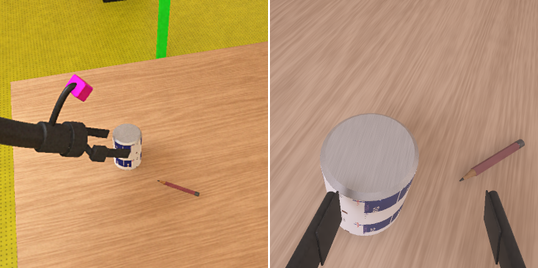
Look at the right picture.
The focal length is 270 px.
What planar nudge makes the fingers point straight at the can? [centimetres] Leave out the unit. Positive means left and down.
[+3.3, -0.6]
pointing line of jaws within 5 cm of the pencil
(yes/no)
No.
